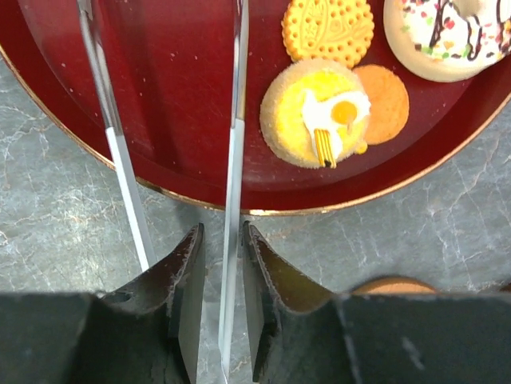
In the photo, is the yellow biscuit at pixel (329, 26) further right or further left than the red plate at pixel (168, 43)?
right

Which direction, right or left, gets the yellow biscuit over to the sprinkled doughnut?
right

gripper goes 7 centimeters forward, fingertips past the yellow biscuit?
nope

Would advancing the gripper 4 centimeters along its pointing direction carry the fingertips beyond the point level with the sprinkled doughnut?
nope

